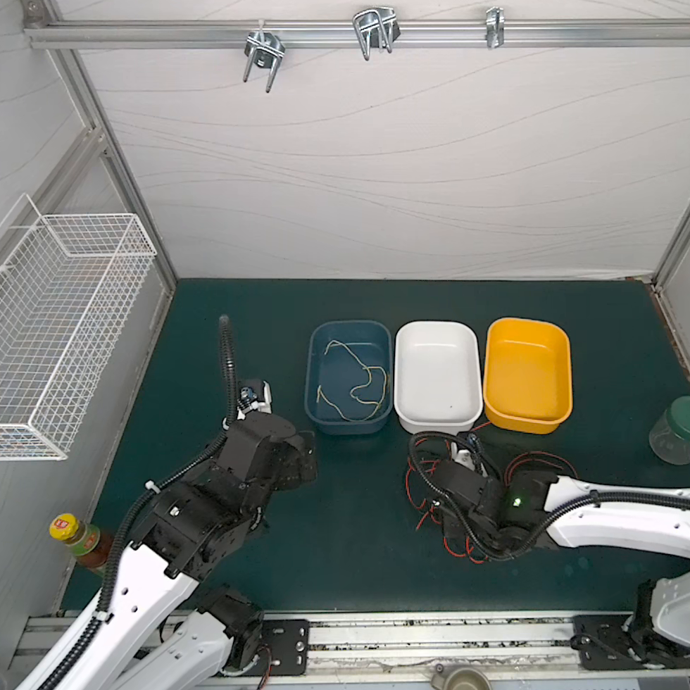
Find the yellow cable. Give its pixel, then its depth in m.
(367, 368), 1.067 m
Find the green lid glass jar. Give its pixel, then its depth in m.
(676, 437), 0.881 m
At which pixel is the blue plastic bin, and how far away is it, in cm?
(348, 372), 106.6 cm
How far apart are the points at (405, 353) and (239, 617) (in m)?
0.58
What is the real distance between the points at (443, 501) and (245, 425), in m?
0.25
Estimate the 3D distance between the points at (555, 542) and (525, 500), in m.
0.05
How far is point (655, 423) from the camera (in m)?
0.95
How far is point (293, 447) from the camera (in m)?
0.56
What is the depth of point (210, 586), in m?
0.67
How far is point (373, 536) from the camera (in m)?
0.85
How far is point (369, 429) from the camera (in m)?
0.97
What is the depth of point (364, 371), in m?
1.06
